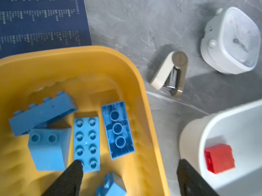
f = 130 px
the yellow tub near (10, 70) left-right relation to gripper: left
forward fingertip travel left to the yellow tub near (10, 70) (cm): 6
